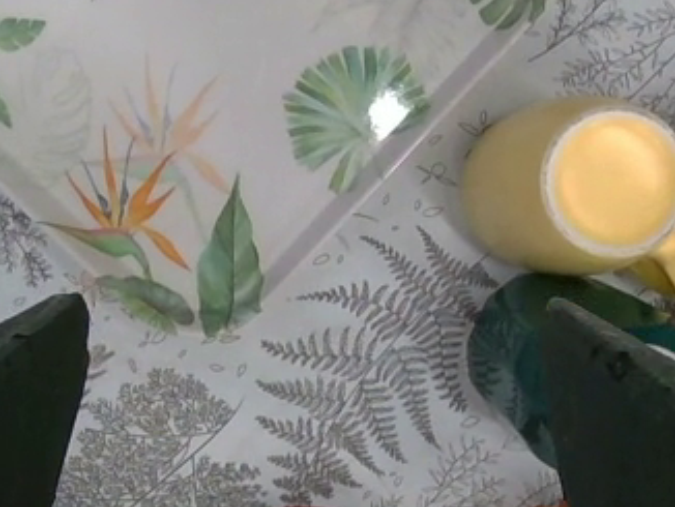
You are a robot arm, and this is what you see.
What's the front-to-back distance from the spot at (620,466) to the spot at (288,127), relative to the camera (metres)? Just the number.
0.282

Measure the spot at (649,100) to the spot at (448,338), straight line. (in metres) Just the number.
0.155

For this image, is the spot at (328,112) less than 0.2 m away from the camera?
Nope.

what's the real distance the spot at (288,127) to the spot at (328,112)
(in metres) Just the number.
0.020

Distance of the spot at (359,54) from camera < 0.6 m?
Yep.

Find the real distance, not the image one, between the spot at (15,52) and the spot at (359,54). (in metres) Just the number.
0.169

What's the distance from my viewpoint to the spot at (15,52) (metres)? Just the number.
0.387

Is the spot at (649,100) at less than 0.3 m from the camera?
Nope.

